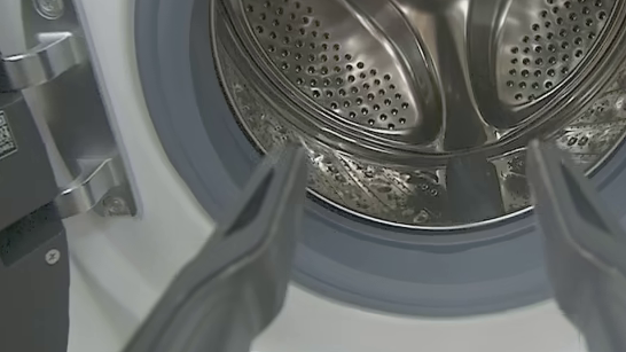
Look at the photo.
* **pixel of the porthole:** (435, 15)
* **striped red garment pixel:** not in this picture
